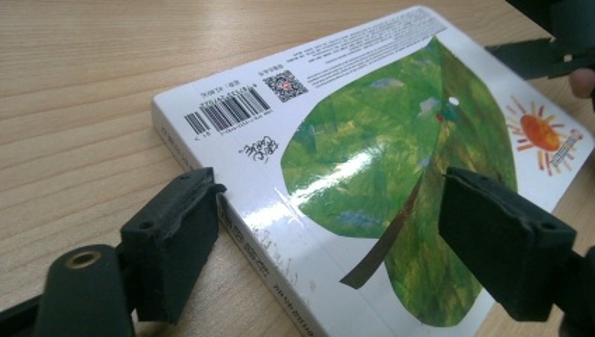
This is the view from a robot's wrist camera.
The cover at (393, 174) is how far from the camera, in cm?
10.5
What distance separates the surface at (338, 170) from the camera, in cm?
10.2
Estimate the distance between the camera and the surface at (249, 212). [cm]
8.9
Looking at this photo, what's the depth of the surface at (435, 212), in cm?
10.4
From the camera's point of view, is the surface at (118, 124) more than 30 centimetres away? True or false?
false
